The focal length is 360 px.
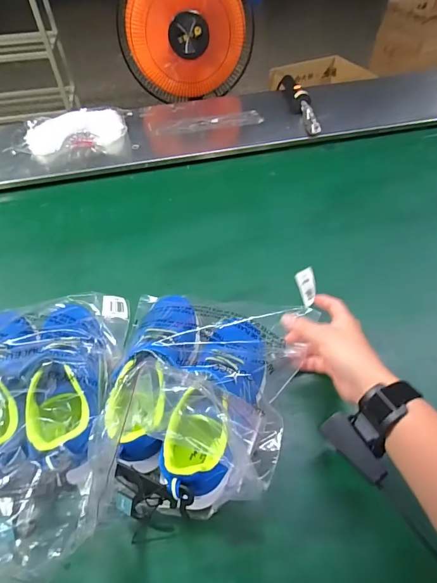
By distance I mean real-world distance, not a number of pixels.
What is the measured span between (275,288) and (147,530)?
0.360 meters

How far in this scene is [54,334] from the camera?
0.425 meters

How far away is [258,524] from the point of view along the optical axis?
36.8 cm

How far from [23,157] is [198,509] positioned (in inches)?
29.59

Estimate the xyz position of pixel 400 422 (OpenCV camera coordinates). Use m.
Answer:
(0.165, 0.119, 0.328)

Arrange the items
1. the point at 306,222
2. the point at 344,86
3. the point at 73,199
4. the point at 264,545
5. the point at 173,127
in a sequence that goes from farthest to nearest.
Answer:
the point at 344,86, the point at 173,127, the point at 73,199, the point at 306,222, the point at 264,545

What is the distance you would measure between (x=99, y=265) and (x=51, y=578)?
0.420 metres

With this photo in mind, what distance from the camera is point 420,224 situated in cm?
61.4

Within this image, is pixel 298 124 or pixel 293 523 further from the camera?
pixel 298 124

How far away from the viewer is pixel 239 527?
1.209ft

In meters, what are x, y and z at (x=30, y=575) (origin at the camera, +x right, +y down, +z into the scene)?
(-0.179, 0.271, 0.345)

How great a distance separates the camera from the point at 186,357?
41.5cm

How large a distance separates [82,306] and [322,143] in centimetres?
63.2

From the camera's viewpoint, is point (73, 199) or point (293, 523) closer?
point (293, 523)

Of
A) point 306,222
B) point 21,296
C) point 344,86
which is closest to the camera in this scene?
point 21,296

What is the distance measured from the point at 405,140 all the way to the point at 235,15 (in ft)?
1.593

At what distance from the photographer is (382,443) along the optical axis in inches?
13.66

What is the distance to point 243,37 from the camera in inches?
34.58

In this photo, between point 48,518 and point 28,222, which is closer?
point 48,518

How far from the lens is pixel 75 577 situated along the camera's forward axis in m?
0.346

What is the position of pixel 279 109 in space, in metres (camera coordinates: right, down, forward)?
(0.161, -0.480, 0.953)

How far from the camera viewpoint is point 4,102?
1.828m

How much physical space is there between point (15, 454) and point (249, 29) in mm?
997
